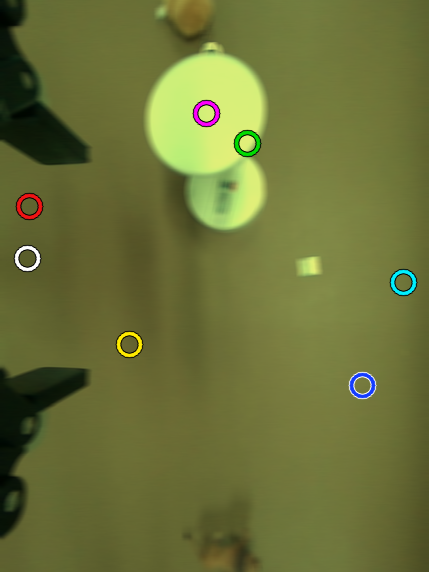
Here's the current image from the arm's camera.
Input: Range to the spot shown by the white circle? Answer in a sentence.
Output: The distance between the camera and the spot shown by the white circle comes out to 61.4 cm.
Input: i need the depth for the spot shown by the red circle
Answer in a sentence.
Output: The distance between the camera and the spot shown by the red circle comes out to 61.0 cm.
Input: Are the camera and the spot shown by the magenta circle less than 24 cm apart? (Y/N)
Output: N.
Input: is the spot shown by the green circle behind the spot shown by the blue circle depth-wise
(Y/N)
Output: N.
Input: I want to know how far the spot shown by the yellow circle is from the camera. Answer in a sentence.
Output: From the viewpoint of this photo, the spot shown by the yellow circle is 59.0 cm away.
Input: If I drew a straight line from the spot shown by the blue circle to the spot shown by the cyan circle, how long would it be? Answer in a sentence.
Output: The real-world distance between the spot shown by the blue circle and the spot shown by the cyan circle is approximately 16.8 cm.
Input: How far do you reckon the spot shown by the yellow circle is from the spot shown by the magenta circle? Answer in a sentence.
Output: The estimated distance from the spot shown by the magenta circle to the spot shown by the yellow circle is 39.3 cm.
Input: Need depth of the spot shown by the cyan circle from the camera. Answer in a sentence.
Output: From the lens, the spot shown by the cyan circle is about 51.7 cm away.
